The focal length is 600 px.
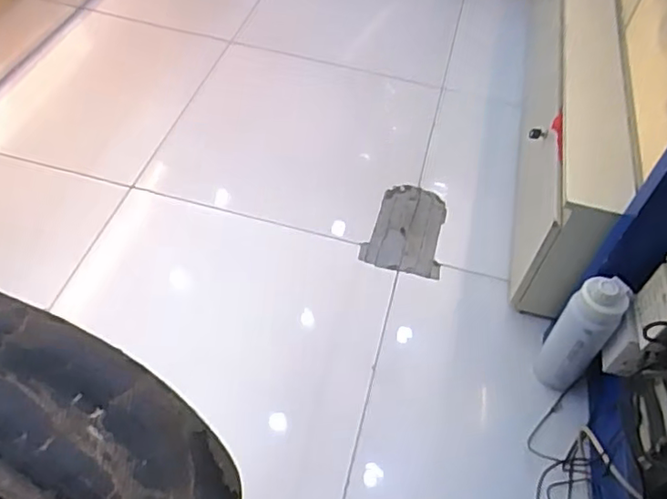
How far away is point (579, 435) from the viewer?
1.012 meters

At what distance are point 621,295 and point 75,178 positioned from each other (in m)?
1.130

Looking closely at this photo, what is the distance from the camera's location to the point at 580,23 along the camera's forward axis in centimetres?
155.1

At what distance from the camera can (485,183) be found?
1960 millimetres

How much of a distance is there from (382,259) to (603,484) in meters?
0.572

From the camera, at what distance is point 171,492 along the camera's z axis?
256 millimetres

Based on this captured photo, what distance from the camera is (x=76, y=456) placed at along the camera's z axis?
254 mm

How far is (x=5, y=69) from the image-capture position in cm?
155.3

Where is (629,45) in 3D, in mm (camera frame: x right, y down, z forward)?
(667, -460, 1351)

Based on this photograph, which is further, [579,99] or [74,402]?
[579,99]

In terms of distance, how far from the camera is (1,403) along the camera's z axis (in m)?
0.262

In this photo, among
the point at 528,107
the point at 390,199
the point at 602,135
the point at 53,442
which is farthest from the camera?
the point at 528,107

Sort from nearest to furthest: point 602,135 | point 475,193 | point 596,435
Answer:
point 596,435, point 602,135, point 475,193

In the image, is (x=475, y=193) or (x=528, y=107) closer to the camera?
(x=528, y=107)

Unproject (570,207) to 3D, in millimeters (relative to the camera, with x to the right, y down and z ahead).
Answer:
(388, -69, 979)

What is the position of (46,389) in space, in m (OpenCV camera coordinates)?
(-0.129, 0.063, 0.269)

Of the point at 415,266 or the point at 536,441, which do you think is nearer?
the point at 536,441

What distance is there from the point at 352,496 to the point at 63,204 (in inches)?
38.80

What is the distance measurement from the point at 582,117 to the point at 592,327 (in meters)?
0.816

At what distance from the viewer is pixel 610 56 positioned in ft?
4.835

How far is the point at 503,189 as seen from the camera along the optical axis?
1946 millimetres

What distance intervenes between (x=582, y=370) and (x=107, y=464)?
94.9cm

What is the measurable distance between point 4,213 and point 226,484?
1.330m
